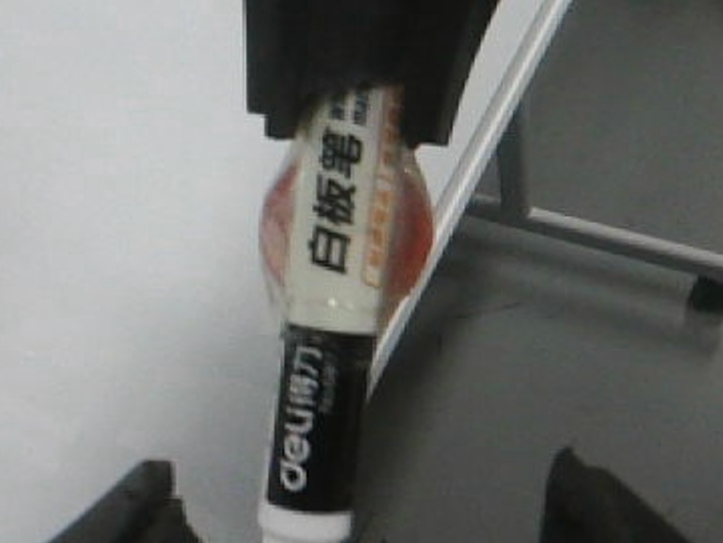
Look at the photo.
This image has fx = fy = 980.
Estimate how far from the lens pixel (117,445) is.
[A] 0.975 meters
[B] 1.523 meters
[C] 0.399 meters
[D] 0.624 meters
C
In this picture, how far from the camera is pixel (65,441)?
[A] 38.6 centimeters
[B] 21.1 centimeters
A
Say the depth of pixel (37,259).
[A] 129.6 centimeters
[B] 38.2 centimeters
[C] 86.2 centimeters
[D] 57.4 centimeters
B
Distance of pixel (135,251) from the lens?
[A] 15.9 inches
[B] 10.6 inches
A
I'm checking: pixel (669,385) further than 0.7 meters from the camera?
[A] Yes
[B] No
A
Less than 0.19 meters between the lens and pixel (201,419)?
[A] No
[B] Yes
A
